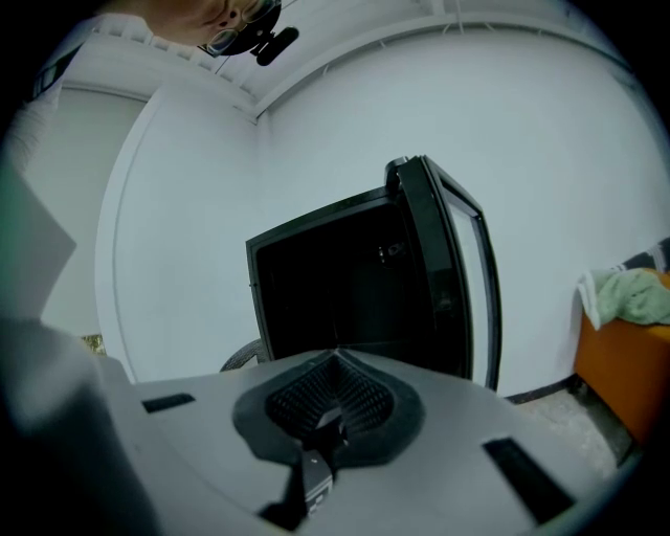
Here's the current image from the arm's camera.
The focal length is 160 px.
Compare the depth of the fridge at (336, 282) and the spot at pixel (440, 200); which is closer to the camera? the spot at pixel (440, 200)
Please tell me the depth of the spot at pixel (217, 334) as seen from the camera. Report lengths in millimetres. 721 mm
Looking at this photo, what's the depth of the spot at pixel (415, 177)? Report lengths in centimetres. 17.1 cm
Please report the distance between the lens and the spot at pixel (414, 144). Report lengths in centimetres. 66.4 cm
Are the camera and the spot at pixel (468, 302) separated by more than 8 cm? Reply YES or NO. YES
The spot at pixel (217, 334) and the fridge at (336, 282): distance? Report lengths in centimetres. 74.4 cm
